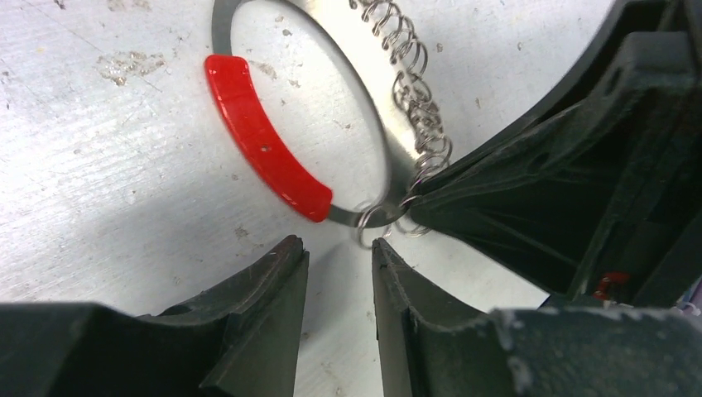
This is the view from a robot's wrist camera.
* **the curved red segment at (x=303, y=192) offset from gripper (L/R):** 0.016 m to the left
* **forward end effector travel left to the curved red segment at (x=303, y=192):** 0.025 m
